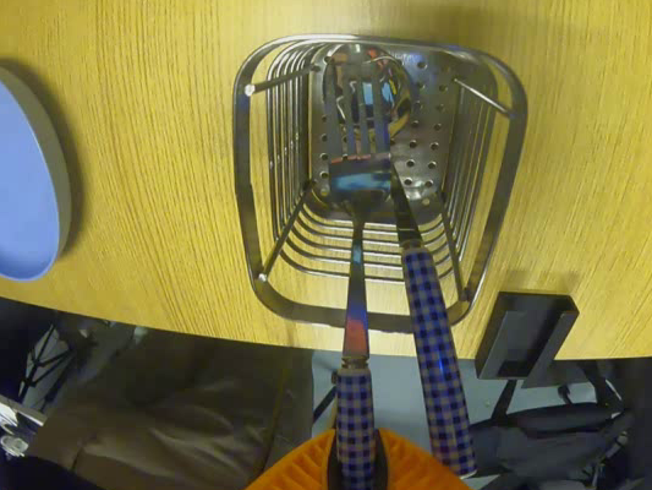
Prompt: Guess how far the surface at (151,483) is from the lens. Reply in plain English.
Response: Estimated at 0.296m.

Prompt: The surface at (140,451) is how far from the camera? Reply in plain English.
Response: It's about 0.337m away.

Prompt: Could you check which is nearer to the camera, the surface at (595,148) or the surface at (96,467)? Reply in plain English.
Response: The surface at (595,148) is nearer.

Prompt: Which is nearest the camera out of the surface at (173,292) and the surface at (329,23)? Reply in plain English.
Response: The closer one is the surface at (329,23).

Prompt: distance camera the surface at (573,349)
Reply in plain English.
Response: 0.263m.

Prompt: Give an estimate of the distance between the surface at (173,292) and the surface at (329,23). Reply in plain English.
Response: I'd say 0.239m.

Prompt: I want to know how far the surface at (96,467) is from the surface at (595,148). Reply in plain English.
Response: ~0.512m

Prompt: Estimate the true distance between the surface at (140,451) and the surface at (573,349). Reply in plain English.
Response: That's roughly 0.431m.

